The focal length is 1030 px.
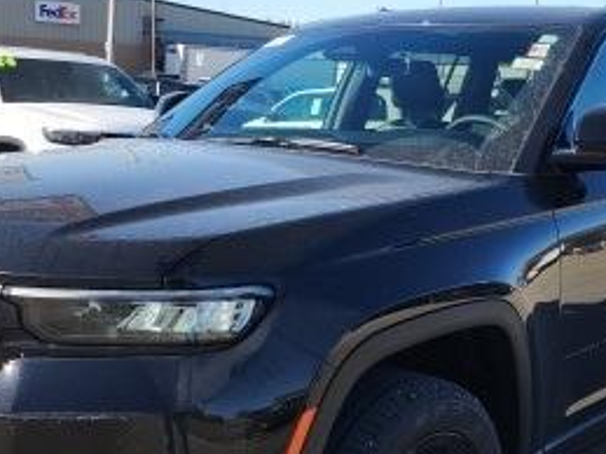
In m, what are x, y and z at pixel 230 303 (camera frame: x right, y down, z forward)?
(-0.14, 0.15, 2.05)

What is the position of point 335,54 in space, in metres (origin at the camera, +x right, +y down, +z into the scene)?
(0.12, -0.61, 3.69)

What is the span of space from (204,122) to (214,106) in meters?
0.12

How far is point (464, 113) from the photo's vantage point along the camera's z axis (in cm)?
315

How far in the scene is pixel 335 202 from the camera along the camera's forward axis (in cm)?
246

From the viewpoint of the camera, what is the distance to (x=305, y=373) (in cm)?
209

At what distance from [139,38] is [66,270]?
67.0m

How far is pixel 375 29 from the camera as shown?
12.2 feet

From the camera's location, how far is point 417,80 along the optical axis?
11.0ft

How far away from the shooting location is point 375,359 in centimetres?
227

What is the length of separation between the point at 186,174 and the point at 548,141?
1053 mm

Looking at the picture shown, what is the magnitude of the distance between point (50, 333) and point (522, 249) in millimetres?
1298

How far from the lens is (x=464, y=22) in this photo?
11.5 ft

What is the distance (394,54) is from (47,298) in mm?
1806

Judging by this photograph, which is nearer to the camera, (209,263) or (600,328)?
(209,263)

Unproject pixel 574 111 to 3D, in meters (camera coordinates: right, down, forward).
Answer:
(0.82, -0.35, 3.09)

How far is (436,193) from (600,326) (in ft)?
2.78

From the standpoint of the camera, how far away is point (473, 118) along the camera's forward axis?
123 inches

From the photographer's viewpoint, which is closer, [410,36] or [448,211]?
[448,211]

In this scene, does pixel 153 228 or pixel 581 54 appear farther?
pixel 581 54

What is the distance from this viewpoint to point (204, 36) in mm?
72439

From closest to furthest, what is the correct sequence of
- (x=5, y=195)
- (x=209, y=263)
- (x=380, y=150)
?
(x=209, y=263) → (x=5, y=195) → (x=380, y=150)

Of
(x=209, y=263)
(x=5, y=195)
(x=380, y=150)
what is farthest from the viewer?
(x=380, y=150)
